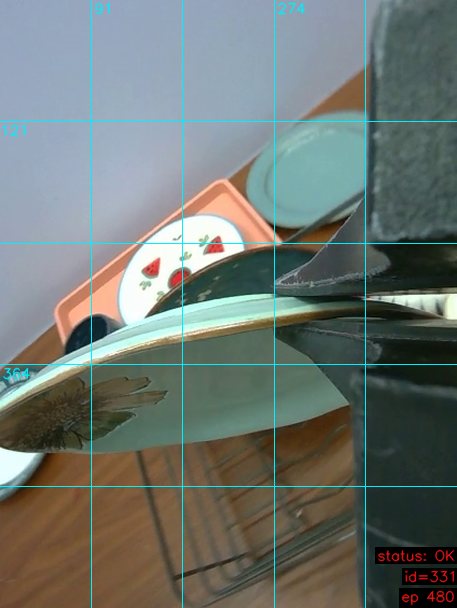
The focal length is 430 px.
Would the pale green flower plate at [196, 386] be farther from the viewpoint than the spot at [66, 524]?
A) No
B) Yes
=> A
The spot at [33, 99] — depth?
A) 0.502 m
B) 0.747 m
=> A
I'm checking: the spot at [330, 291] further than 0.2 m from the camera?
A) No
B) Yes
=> A
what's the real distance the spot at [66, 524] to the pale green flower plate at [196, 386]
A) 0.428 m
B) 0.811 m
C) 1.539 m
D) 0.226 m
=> A
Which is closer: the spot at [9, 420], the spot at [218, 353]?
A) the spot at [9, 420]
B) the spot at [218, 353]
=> A
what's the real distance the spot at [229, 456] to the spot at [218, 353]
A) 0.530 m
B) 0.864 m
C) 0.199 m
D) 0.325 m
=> D
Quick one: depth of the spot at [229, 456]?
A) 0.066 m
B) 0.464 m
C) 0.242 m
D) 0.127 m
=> B
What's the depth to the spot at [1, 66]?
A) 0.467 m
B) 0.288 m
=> A
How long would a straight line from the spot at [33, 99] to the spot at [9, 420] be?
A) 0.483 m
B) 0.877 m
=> A
